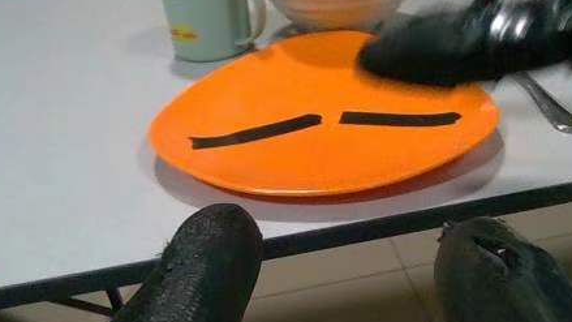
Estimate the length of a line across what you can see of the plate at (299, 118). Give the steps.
Physical size ≈ 23.2 cm
Edges: (148, 132), (492, 101)
Apparent size = √((492 - 148)² + (132 - 101)²) = 345 px
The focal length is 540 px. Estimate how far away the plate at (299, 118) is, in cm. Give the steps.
Distance = focal length · physical size / apparent size = 540 · 23.2 / 345 = 36.3 cm
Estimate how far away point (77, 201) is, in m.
0.342
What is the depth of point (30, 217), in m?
0.336
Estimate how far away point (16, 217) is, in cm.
33.7
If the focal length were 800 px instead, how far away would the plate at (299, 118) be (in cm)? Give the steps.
Distance = focal length · physical size / apparent size = 800 · 23.2 / 345 = 53.8 cm
